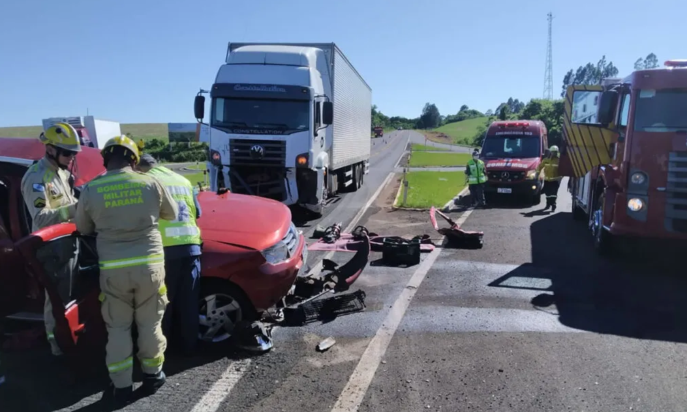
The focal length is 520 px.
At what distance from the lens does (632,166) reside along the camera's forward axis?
731cm

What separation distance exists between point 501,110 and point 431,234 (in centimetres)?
6784

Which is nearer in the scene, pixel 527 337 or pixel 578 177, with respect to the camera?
pixel 527 337

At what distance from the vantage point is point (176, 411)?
3696 mm

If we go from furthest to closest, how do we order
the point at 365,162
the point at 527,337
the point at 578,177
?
the point at 365,162 > the point at 578,177 > the point at 527,337

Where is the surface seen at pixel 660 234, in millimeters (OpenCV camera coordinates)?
(4334, 395, 7164)

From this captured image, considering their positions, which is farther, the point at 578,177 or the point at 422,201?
the point at 422,201

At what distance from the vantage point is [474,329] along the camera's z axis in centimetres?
524

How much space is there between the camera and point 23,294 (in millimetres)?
4291

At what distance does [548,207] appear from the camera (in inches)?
552

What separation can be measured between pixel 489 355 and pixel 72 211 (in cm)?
370

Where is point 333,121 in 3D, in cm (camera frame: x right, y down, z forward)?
(-25, -215, 1338)

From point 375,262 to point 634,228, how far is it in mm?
3686

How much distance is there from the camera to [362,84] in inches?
784

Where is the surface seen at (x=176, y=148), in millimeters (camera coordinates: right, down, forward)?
(-15847, -5477, 49732)

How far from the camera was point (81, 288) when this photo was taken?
392 centimetres

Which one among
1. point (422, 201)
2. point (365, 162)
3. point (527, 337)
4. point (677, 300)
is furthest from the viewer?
point (365, 162)

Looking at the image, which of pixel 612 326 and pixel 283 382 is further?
pixel 612 326

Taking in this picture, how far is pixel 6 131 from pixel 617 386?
237 ft

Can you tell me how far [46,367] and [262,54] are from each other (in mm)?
8922

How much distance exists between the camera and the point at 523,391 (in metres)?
3.96

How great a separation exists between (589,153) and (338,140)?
6308mm

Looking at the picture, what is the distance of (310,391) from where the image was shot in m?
3.97
